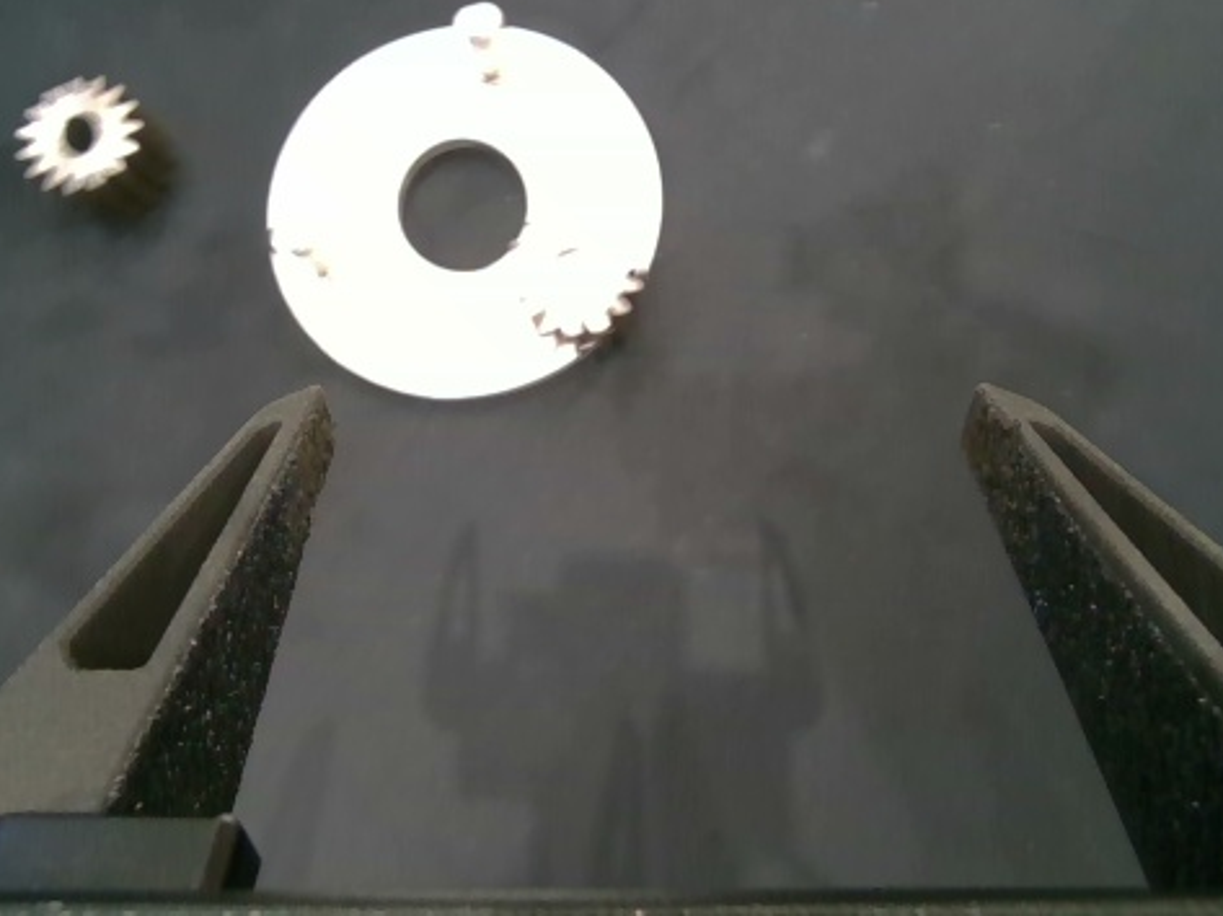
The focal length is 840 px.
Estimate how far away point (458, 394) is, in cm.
29.1
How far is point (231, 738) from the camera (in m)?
0.088
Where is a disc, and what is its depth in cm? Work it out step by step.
Position in the image: (464, 205)
Opposite edges: (270, 212), (660, 212)
Apparent size = 660 - 270 = 390 px
Actual size ~ 14.0 cm
Depth = focal length * actual size / apparent size = 840 * 14.0 / 390 = 30.2 cm
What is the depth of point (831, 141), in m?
0.299
